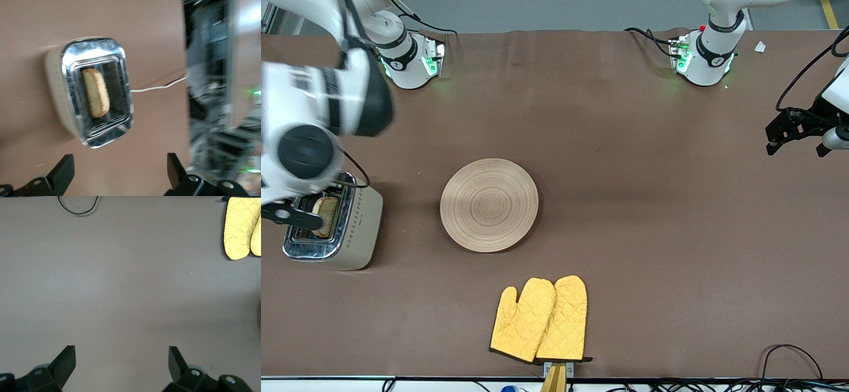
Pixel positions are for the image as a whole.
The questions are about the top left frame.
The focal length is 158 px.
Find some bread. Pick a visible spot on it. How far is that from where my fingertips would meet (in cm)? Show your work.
Where the fingertips would meet: at (121, 156), depth: about 16.4 cm
Bread: at (96, 97), depth: about 32.1 cm
Forward = object depth - fingertip depth = 32.1 - 16.4 = 15.7 cm
Right of the fingertips: about -6.1 cm
Down from the fingertips: about -6.1 cm
Total distance = sqrt(forward^2 + right^2 + down^2) = sqrt(15.7^2 + (-6.1)^2 + (-6.1)^2) = 17.9 cm
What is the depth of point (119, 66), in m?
0.37
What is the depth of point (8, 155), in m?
0.41
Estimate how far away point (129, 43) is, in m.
0.58
